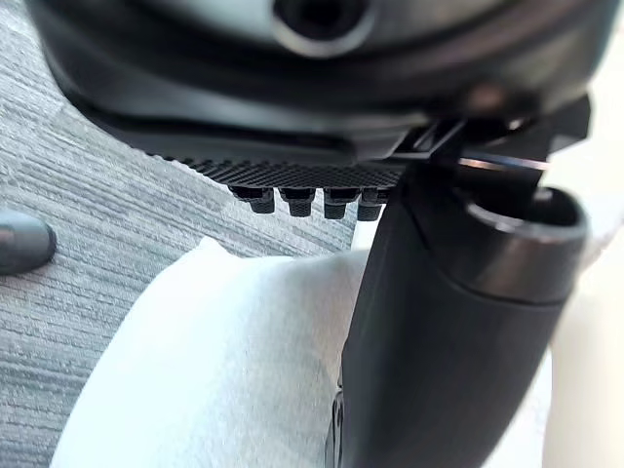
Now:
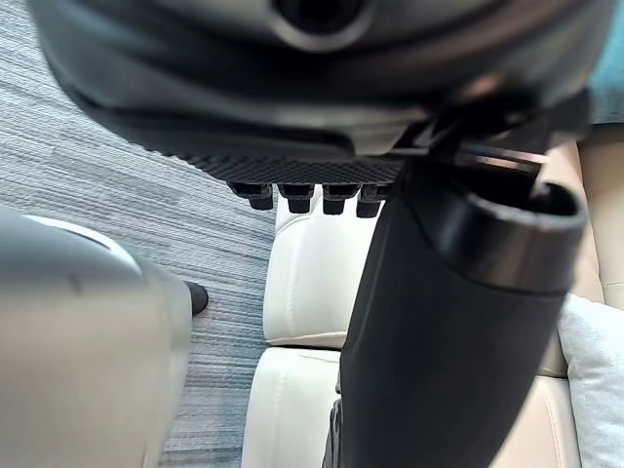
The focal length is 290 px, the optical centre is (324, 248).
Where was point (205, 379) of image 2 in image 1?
hidden
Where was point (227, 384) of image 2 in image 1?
hidden
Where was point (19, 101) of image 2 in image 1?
out of view
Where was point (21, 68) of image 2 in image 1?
out of view
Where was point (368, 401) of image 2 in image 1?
on the gripper
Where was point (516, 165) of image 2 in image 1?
moved
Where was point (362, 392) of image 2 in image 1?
on the gripper
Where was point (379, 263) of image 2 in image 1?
on the gripper
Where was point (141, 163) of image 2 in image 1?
hidden
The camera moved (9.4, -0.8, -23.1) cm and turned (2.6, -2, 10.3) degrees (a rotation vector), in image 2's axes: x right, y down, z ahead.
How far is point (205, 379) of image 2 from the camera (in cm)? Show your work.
In image 1: hidden, so can't triangulate
Depth by eye ≈ 55.2 cm
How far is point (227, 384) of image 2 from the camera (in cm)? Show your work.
In image 1: hidden, so can't triangulate
Depth by eye ≈ 56.8 cm
